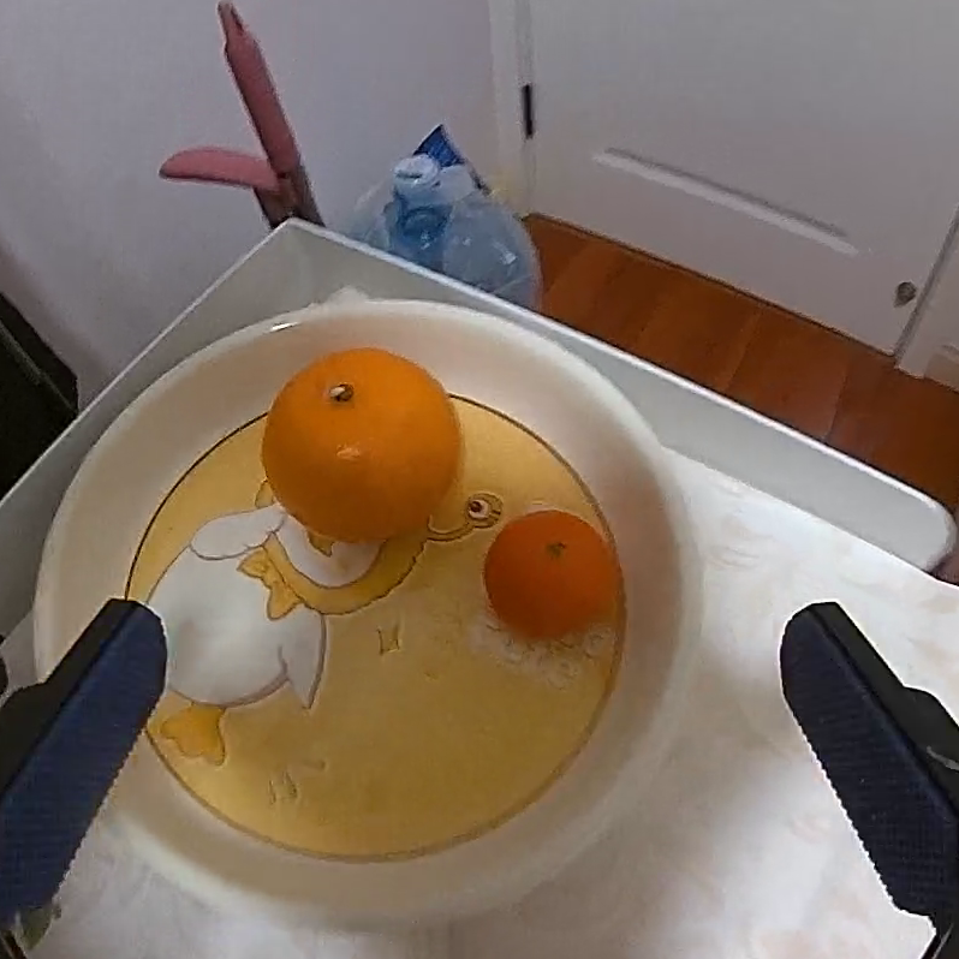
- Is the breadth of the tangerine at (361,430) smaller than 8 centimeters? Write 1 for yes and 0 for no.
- 1
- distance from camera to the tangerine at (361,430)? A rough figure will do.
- 20 centimeters
